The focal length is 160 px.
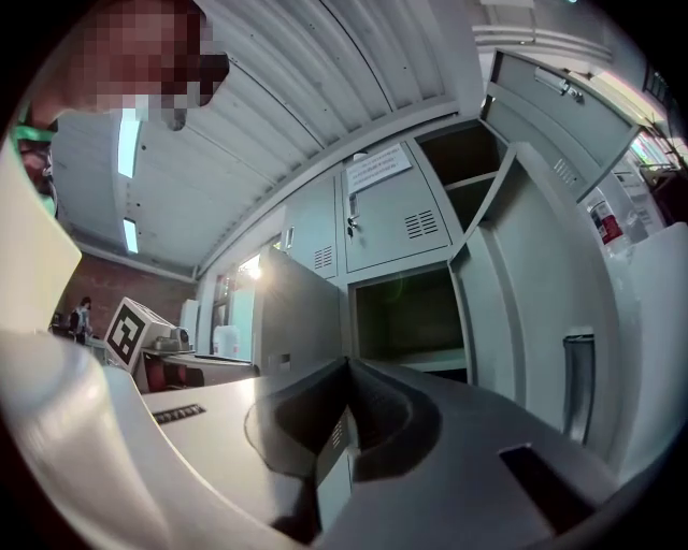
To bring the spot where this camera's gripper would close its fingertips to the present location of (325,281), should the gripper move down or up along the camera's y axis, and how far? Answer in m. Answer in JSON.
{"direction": "up", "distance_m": 0.044}

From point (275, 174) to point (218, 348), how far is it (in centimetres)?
193.1

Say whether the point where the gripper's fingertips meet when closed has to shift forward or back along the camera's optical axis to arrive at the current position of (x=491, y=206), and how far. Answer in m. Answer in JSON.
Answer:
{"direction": "forward", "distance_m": 0.028}

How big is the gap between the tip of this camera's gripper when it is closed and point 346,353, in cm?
29.2

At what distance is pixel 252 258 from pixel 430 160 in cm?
290.5

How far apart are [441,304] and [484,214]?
1.857 ft

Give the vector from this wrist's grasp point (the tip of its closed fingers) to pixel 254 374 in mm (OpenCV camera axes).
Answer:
(-101, 57, 49)

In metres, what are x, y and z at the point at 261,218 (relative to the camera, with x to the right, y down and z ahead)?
(-1.131, -0.781, 1.912)

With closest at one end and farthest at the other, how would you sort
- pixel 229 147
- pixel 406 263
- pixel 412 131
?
pixel 406 263
pixel 412 131
pixel 229 147

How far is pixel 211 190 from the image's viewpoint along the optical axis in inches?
60.97

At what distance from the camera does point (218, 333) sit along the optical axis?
51.42 inches

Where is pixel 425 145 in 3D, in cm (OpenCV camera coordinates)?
(26.4, -45.7, 43.6)

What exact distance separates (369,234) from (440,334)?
510 millimetres

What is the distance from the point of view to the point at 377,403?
0.074m

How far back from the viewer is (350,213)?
47.8 centimetres

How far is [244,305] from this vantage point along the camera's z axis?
2.325 m

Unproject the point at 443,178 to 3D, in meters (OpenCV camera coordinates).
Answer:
(0.391, -0.409, 0.552)

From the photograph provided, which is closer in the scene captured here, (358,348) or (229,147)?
(358,348)

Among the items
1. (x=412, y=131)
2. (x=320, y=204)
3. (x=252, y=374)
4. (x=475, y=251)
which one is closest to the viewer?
(x=252, y=374)

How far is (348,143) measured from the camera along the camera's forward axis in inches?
46.69

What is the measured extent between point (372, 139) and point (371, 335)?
4.971ft

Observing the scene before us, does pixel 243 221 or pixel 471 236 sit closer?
pixel 471 236

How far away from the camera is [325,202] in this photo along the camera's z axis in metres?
0.562

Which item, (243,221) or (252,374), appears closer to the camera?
(252,374)

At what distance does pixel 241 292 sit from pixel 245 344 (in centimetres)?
89.9

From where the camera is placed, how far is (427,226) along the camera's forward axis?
0.344m

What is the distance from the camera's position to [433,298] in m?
0.654
